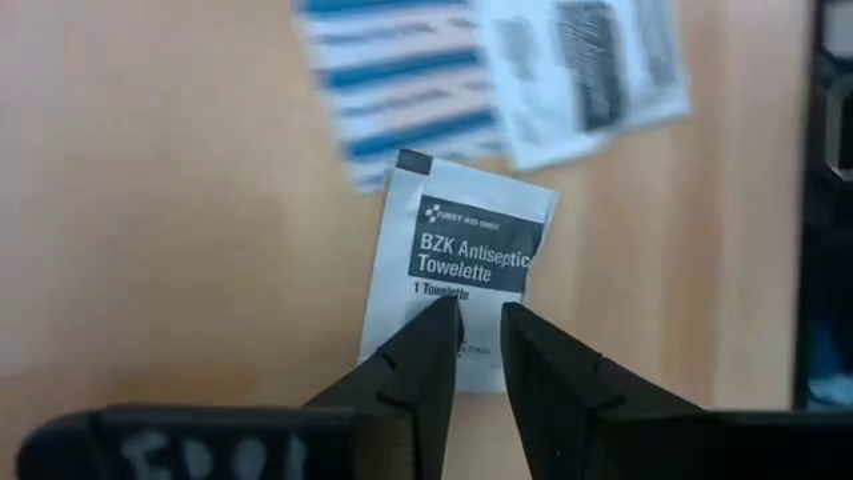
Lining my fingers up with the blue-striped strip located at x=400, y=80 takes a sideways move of 17 millimeters to the left.
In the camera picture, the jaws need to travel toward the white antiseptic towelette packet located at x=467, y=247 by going up.
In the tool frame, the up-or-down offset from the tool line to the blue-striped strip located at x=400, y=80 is 57 millimeters up.
